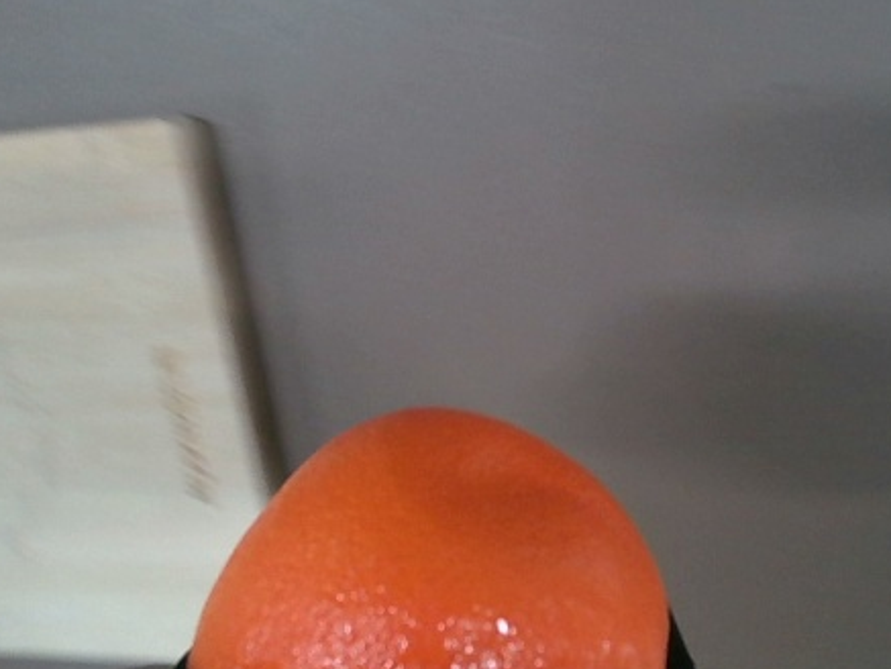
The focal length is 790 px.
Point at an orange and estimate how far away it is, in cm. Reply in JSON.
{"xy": [429, 649], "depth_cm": 10.3}
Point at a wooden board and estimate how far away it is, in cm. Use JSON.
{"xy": [54, 459], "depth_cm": 33.2}
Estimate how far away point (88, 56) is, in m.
0.28
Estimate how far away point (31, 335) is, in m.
0.31
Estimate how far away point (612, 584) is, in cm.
11.4
